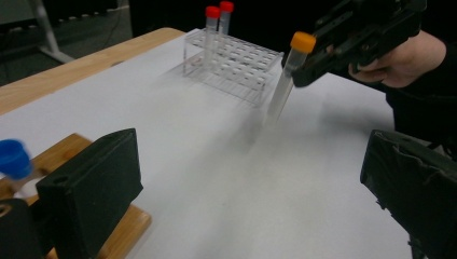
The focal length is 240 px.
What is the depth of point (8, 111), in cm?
33.1
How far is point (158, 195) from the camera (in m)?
0.248
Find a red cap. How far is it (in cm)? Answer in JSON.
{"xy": [213, 12], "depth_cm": 35.2}
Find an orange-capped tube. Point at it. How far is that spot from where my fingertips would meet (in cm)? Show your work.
Where the fingertips would meet: pixel (248, 145), depth ≈ 11.4 cm
Orange-capped tube: pixel (303, 40), depth ≈ 21.0 cm
Forward = object depth - fingertip depth = 21.0 - 11.4 = 9.6 cm
Right of the fingertips ≈ 5.8 cm
Down from the fingertips ≈ -8.8 cm
Straight-line distance = √(forward² + right² + down²) = √(9.6² + 5.8² + (-8.8)²) = 14.3 cm
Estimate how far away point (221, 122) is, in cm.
35.5
